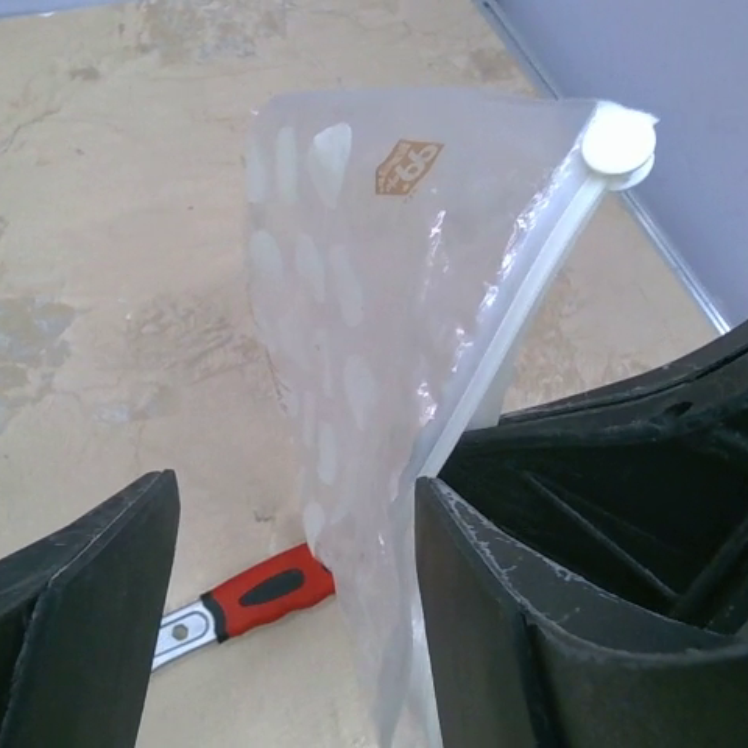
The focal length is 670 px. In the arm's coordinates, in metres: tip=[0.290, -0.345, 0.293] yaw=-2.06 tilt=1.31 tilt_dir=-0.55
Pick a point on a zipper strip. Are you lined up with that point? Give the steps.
Zipper strip: pixel (508, 335)
Going straight down, the gripper lands at: (204, 623)
Offset right in the image ≈ 0.046 m
Offset up in the image ≈ 0.036 m
Image right, in the arm's axes = (cos(yaw), sin(yaw)) = (cos(-2.06), sin(-2.06)) = (-0.470, -0.883)
Image up, in the arm's axes = (-sin(yaw), cos(yaw)) = (0.883, -0.470)
Move = offset right × image right + offset up × image up = 0.046 × (-0.470, -0.883) + 0.036 × (0.883, -0.470) = (0.010, -0.058) m
New position = tip + move = (0.290, -0.345) + (0.010, -0.058) = (0.300, -0.403) m
Distance to move = √(0.010² + (-0.058)²) = 0.059 m
Lined up (within 0.02 m)? 0.059 ≥ 0.02, so no
